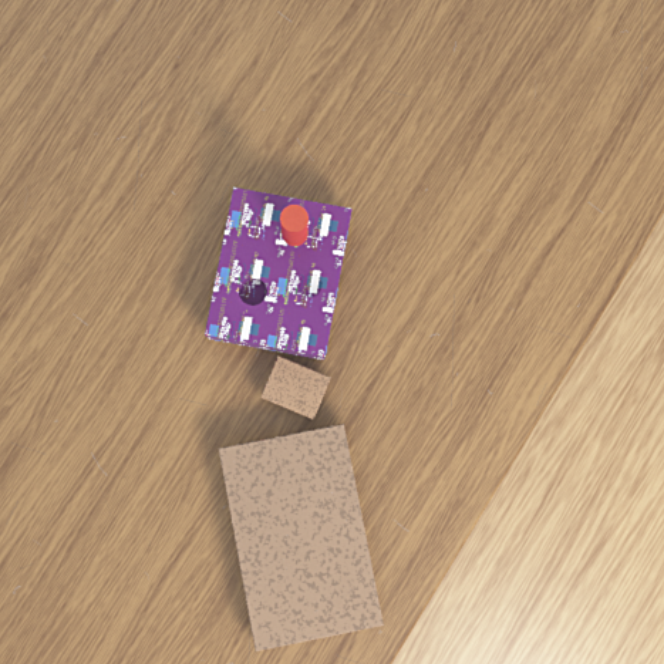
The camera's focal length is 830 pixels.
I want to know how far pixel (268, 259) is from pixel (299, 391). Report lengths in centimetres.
12
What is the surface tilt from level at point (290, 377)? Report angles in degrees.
0
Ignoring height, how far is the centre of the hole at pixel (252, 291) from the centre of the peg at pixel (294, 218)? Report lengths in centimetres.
6
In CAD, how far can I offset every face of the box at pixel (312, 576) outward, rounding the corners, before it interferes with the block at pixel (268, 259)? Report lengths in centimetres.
6
